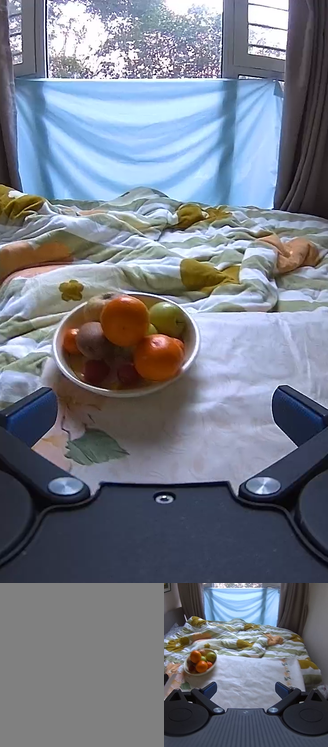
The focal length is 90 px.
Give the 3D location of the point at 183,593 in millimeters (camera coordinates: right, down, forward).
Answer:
(-1071, -1212, 981)

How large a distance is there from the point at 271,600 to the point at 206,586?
44.68 inches

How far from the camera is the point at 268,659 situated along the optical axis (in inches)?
20.32

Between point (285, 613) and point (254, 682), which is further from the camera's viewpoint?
point (285, 613)

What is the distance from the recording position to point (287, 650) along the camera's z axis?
0.867m

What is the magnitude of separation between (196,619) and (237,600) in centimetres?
73.5

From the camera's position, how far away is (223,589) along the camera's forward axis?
1.127 m

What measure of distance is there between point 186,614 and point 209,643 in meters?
1.087

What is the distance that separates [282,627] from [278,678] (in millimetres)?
1218

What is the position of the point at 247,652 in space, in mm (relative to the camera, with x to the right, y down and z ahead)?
(9, -92, 725)

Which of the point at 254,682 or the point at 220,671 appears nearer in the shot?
the point at 254,682

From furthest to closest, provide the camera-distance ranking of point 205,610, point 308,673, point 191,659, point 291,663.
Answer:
point 205,610
point 308,673
point 291,663
point 191,659

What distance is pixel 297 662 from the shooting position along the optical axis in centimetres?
47.1

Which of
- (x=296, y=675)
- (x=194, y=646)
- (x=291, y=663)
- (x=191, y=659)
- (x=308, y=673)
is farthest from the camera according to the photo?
(x=194, y=646)

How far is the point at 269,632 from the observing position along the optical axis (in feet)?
3.669

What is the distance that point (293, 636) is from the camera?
3.464 ft

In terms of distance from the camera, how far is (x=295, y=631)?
4.328 ft

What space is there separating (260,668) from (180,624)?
161.9 centimetres

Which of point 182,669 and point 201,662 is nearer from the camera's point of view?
point 201,662

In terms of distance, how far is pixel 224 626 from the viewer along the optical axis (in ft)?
3.401

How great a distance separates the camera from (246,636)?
104.6 centimetres

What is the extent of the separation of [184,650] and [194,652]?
0.680m

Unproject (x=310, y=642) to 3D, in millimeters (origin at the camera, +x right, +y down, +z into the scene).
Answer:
(842, -279, 1002)
